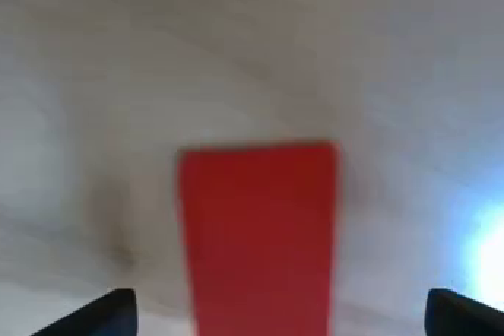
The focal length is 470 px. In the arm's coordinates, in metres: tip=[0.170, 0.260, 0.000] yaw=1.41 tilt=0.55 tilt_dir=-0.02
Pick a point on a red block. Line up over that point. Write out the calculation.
Red block: pixel (259, 272)
Where the gripper would land: (285, 267)
Offset right in the image ≈ -0.006 m
Offset up in the image ≈ -0.001 m
Image right, in the arm's axes = (cos(yaw), sin(yaw)) = (cos(1.41), sin(1.41)) = (0.160, 0.987)
Image up, in the arm's axes = (-sin(yaw), cos(yaw)) = (-0.987, 0.160)
Move = offset right × image right + offset up × image up = -0.006 × (0.160, 0.987) + (-0.001) × (-0.987, 0.160) = (0.000, -0.006) m
Goal = tip + move = (0.170, 0.260) + (0.000, -0.006) = (0.170, 0.254) m
Length of the move = √(0.000² + (-0.006)²) = 0.006 m
Lined up before moving (within 0.02 m)? 0.006 < 0.02, so yes
